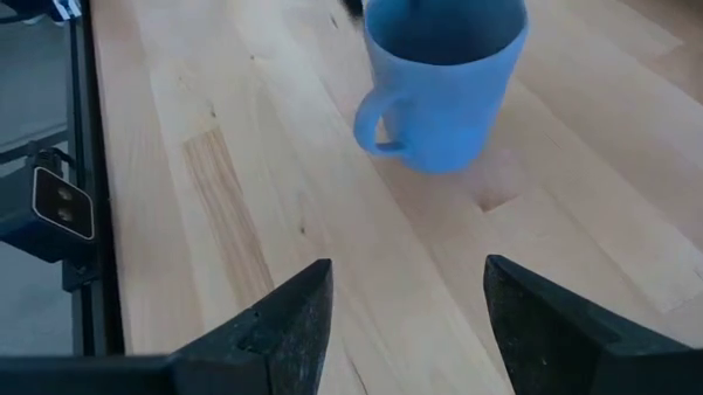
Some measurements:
(1) How far does the arm still need to advance before the fingertips are even with the handle? Use inches.
Solution: 4.5 inches
(2) how far sideways is the handle from the tool tip
Use inches.
Solution: 0.3 inches to the left
(3) Is the blue mug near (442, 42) sitting left or right of the fingertips?
Solution: Right
(4) How far vertically does the blue mug sit from the gripper's forward line, in the gripper's own frame? Use inches.
Solution: 2.8 inches up
(5) What distance separates the blue mug from the camera? Use inches.
Solution: 9.5 inches
